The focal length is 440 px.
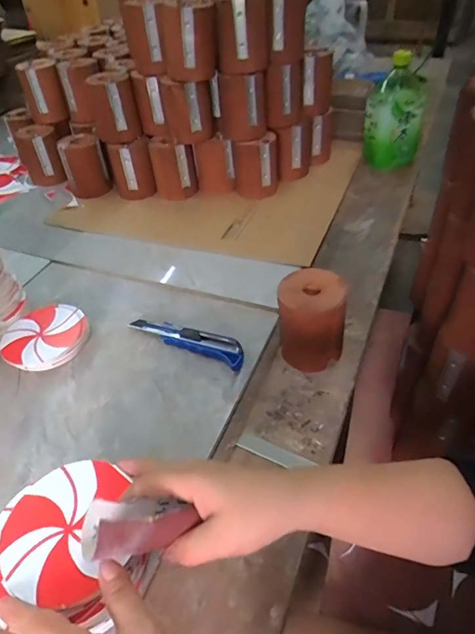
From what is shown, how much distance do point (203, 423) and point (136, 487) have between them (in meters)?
0.18

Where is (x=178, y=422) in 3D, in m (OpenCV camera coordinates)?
(-0.065, 0.116, 0.485)

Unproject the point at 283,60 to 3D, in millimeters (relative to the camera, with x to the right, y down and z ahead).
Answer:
(77, -432, 744)

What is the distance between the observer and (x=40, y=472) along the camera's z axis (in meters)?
0.46

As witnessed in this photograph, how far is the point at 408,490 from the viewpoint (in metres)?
0.31

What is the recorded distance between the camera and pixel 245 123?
2.502 ft

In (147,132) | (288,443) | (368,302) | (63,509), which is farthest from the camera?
(147,132)

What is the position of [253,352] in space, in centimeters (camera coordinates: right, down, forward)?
(2.0, 4.5, 55.0)

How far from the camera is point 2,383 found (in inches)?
21.40

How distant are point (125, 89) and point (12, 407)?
22.95 inches

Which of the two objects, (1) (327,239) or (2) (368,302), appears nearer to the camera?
(2) (368,302)

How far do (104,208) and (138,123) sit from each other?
17.0 centimetres

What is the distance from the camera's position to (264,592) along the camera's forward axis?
0.38 metres

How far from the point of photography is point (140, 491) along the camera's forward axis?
30.4cm

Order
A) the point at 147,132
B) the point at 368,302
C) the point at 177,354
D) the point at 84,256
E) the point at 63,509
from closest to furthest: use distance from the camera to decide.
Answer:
1. the point at 63,509
2. the point at 177,354
3. the point at 368,302
4. the point at 84,256
5. the point at 147,132

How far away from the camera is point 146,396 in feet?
1.68

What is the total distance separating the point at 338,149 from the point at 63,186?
0.57 m

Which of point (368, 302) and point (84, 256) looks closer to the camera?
point (368, 302)

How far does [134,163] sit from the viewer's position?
804mm

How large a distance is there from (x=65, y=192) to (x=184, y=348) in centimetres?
52.2

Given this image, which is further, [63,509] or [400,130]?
[400,130]

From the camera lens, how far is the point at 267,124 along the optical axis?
0.80 m

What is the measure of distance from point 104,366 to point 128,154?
42.9cm
